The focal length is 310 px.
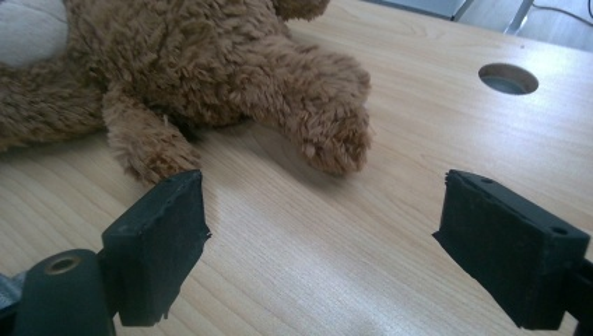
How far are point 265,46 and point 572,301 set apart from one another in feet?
0.640

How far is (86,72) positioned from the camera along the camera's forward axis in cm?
22.3

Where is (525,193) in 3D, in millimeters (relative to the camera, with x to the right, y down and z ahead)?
(157, 18, 206)

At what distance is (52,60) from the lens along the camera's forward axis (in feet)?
0.720

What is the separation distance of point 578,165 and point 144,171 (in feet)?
0.981

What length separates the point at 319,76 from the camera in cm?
19.3

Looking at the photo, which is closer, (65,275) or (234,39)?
(65,275)

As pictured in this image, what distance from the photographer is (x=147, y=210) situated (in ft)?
0.228

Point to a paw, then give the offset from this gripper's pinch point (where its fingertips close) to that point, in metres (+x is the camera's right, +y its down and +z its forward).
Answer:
[329, 132], offset (0.012, -0.028, 0.076)

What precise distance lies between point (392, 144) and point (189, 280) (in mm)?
172

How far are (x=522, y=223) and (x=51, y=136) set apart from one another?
0.301 m

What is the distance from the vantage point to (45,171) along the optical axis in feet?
0.758

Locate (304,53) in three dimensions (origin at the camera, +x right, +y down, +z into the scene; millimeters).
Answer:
(5, -75, 200)

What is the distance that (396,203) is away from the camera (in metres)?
0.204

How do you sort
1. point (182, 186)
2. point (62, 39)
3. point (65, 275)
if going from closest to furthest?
1. point (65, 275)
2. point (182, 186)
3. point (62, 39)

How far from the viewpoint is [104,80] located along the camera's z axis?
0.225 meters

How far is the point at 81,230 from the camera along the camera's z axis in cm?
19.8

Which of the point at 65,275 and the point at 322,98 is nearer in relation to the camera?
the point at 65,275
